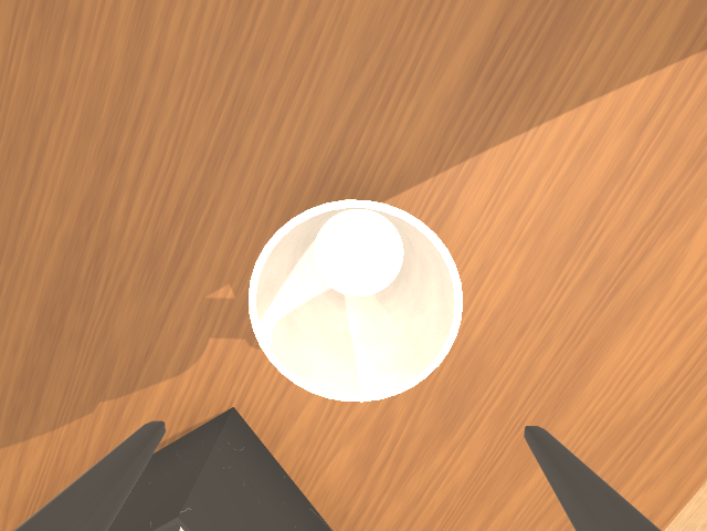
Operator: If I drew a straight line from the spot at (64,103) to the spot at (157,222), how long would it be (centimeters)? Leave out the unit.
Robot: 8.0
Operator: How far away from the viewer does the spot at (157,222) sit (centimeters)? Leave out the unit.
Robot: 26.0
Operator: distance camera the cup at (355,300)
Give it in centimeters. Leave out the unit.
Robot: 26.0
